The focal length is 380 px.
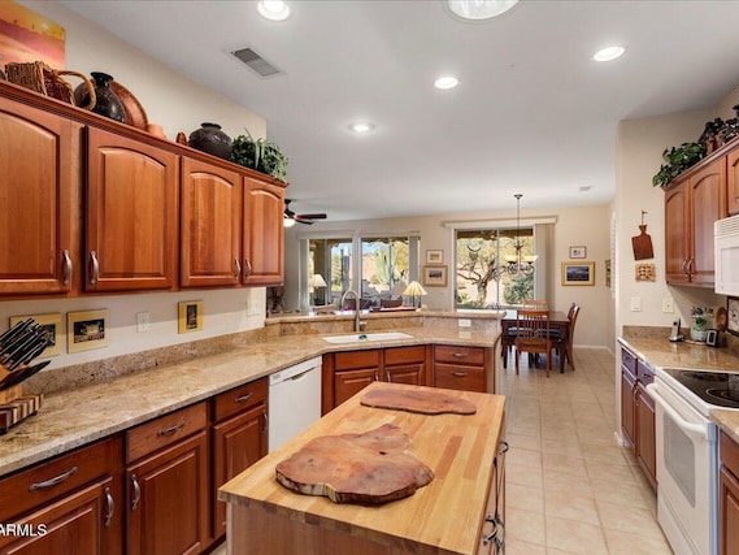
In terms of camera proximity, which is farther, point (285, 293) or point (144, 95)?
point (285, 293)

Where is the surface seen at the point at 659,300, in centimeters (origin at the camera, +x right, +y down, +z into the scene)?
(233, 19, 308)

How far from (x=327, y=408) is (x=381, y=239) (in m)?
6.52

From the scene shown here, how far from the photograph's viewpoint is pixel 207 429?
6.17ft

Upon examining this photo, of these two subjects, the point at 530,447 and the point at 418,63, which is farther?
the point at 530,447

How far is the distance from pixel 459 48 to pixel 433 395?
6.14 feet

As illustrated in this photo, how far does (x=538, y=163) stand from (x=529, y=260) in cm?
363

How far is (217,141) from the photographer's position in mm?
2348

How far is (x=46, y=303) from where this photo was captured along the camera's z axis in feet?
5.81

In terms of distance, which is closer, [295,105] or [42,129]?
[42,129]

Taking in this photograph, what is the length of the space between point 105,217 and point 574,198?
6.70 metres

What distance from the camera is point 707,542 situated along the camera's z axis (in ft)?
5.22

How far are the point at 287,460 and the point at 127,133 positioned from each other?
5.44ft

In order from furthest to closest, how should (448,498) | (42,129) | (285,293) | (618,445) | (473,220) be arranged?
(285,293) → (473,220) → (618,445) → (42,129) → (448,498)

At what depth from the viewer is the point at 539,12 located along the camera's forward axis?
1835 mm

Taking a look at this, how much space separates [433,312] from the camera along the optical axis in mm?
4100

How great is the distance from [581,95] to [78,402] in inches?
137

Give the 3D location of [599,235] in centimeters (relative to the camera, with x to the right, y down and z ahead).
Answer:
(427, -77, 712)

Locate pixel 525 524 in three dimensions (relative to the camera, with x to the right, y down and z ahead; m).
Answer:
(0.93, 1.47, 2.28)

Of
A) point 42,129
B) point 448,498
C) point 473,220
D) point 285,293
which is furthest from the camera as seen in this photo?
point 285,293

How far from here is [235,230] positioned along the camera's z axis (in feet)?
8.07

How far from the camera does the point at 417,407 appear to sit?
162cm

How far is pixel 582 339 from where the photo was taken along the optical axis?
23.9ft
